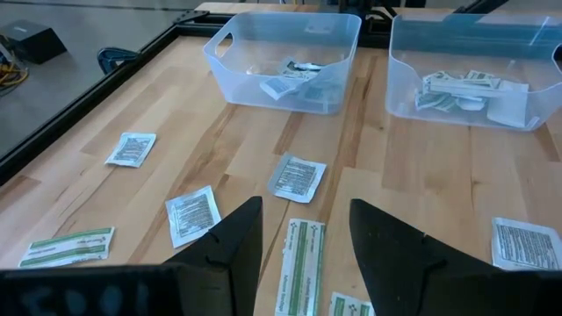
> How far ahead of your fingertips is the green-and-white strip @ column 82, row 246, counting only the way the gripper faces in cm?
14.1
> Measure the sideways offset of the green-and-white strip @ column 82, row 246 from the jaws. Give it in cm. Use signs: + is right.
-21.4
